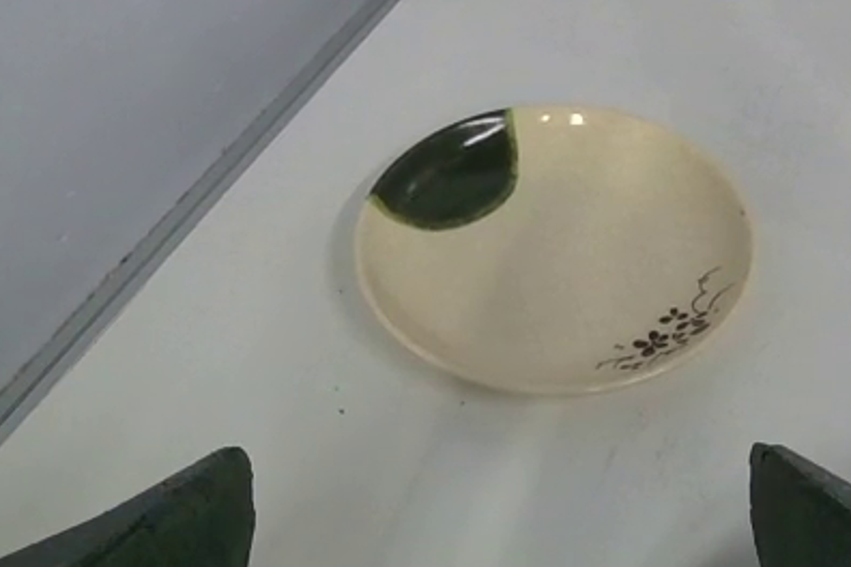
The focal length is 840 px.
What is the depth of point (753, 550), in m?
0.259
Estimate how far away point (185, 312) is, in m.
0.326
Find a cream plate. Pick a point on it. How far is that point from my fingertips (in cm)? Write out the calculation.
Where the fingertips would meet: pixel (499, 469), depth ≈ 14.9 cm
Cream plate: pixel (555, 245), depth ≈ 33.5 cm
Forward = object depth − fingertip depth = 33.5 − 14.9 = 18.6 cm
Right of the fingertips ≈ 2.0 cm
Down from the fingertips ≈ -6.6 cm
Total distance = √(forward² + right² + down²) = √(18.6² + 2.0² + (-6.6)²) = 19.8 cm
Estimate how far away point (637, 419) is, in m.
0.289
